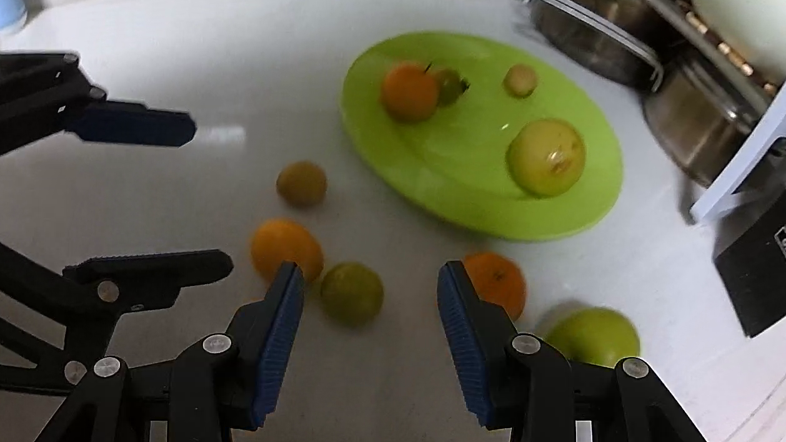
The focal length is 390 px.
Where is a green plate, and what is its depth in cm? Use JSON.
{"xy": [583, 212], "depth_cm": 21.4}
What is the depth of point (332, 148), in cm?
25.1
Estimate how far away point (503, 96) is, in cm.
30.7
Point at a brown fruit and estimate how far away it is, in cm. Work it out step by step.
Location: (302, 182)
Edge pixels: (275, 184), (327, 184)
Size in pixels = 327 - 275 = 52 px
Real size ~ 2.9 cm
Distance from the camera = focal length * real size / size in pixels = 390 * 2.9 / 52 = 21.8 cm
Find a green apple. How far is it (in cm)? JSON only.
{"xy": [593, 336], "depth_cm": 13.5}
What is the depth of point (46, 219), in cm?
18.3
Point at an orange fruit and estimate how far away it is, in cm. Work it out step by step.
Location: (285, 248)
Edge pixels: (249, 251), (322, 249)
Size in pixels = sqrt((322 - 249)**2 + (251 - 249)**2) = 73 px
Real size ~ 3.4 cm
Distance from the camera = focal length * real size / size in pixels = 390 * 3.4 / 73 = 18.2 cm
